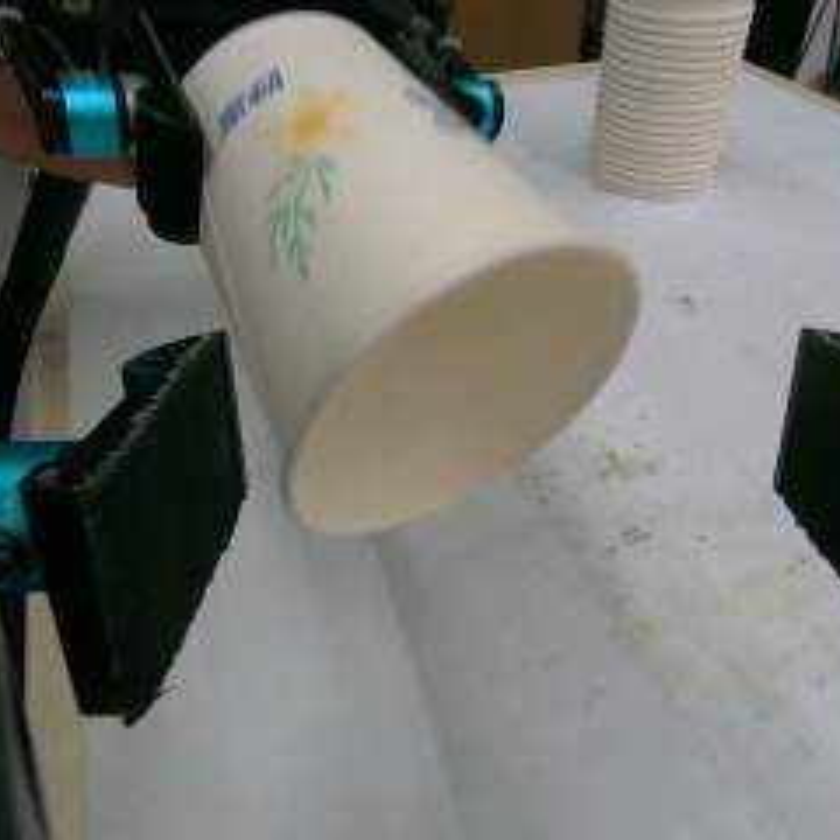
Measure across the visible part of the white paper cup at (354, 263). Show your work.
True span ≈ 5.7 cm
Opposite edges: (229, 305), (544, 200)
Span in pixels = sqrt((544 - 229)^2 + (305 - 200)^2) = 332 px
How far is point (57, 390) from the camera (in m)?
0.290
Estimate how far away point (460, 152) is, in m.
0.128
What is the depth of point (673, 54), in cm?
37.2
